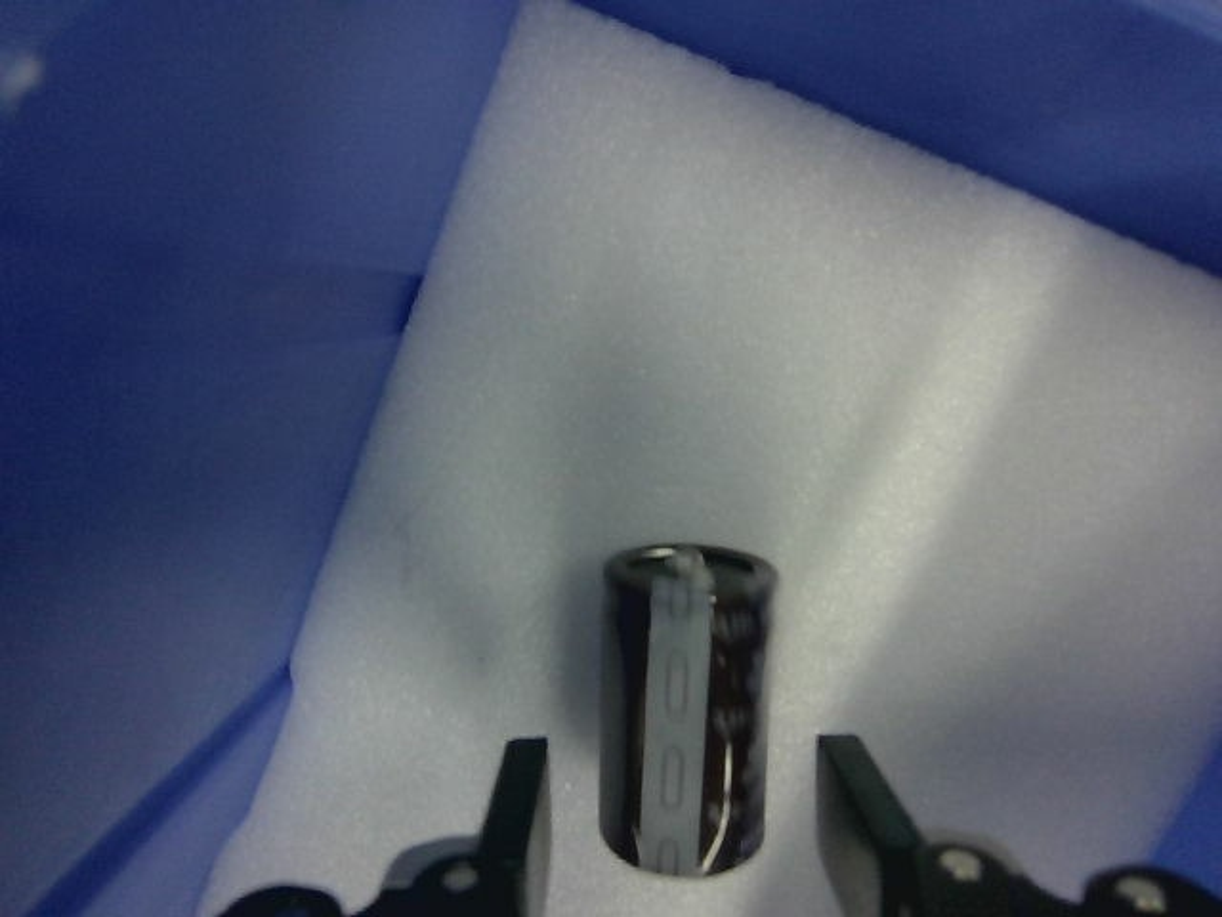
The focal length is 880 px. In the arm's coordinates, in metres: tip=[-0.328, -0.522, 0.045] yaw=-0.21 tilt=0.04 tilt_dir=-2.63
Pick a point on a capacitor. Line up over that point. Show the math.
Capacitor: at (690, 606)
Where the gripper would land: (682, 784)
Gap right in the image ≈ 0.002 m
Gap up in the image ≈ 0.032 m
Image right, in the arm's axes = (cos(yaw), sin(yaw)) = (cos(-0.21), sin(-0.21)) = (0.978, -0.208)
Image up, in the arm's axes = (-sin(yaw), cos(yaw)) = (0.208, 0.978)
Move = gap right × image right + gap up × image up = 0.002 × (0.978, -0.208) + 0.032 × (0.208, 0.978) = (0.009, 0.031) m
Goal = tip + move = (-0.328, -0.522) + (0.009, 0.031) = (-0.319, -0.491) m
Distance to move = √(0.009² + 0.031²) = 0.032 m
Lined up to begin with (within 0.02 m)? 0.032 ≥ 0.02, so no
